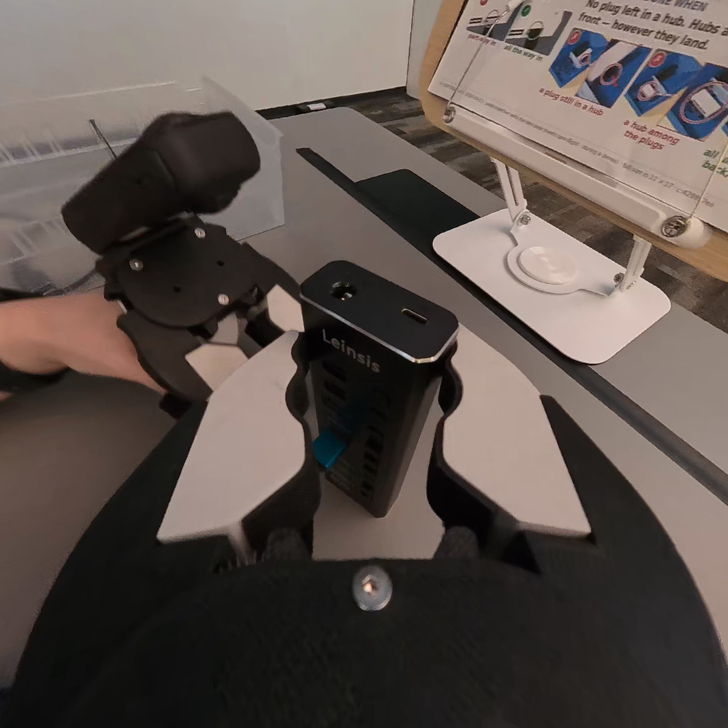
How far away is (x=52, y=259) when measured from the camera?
30.4 centimetres

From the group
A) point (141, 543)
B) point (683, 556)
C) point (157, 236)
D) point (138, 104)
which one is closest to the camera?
point (141, 543)

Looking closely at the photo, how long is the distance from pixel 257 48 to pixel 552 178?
294.6 cm

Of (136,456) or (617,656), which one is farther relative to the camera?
(136,456)

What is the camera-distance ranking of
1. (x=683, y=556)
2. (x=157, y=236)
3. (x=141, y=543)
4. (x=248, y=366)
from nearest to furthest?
1. (x=141, y=543)
2. (x=248, y=366)
3. (x=157, y=236)
4. (x=683, y=556)

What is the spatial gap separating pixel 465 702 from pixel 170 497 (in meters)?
0.059

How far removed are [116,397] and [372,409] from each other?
242 millimetres

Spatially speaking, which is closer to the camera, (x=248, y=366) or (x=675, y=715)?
(x=675, y=715)

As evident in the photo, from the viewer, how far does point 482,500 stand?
6.6 centimetres

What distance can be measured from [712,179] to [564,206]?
81.78 inches

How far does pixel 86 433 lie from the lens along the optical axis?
256mm

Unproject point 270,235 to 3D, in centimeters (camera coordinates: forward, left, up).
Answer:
(40.4, 10.9, 15.3)

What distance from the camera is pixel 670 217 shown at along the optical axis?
184 millimetres

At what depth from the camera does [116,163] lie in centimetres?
12.6

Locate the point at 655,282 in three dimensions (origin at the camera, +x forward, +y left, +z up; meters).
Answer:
(1.466, -1.310, 0.368)

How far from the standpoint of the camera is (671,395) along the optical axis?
0.924 ft

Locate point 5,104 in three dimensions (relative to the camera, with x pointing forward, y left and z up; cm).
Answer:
(35.6, 36.7, 26.7)

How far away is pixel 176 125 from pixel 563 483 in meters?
0.153

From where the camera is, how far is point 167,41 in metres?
2.002

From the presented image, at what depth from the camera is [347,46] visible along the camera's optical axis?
250.2cm

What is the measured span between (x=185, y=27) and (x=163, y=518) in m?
2.984

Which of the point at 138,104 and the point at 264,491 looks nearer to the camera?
the point at 264,491

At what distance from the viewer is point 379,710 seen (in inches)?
1.63
